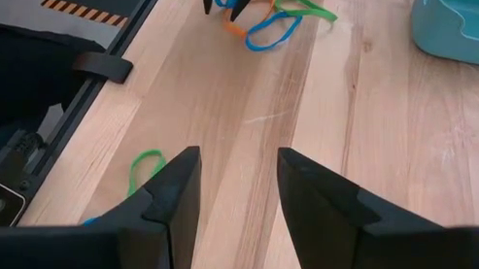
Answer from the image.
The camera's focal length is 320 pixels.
* **the turquoise basket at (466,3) sideways distance from gripper:** Right by 27 centimetres
* **tool tip to the turquoise basket along axis:** 27 centimetres
* **gripper line to the turquoise basket, vertical (wrist cam):** Up by 4 centimetres
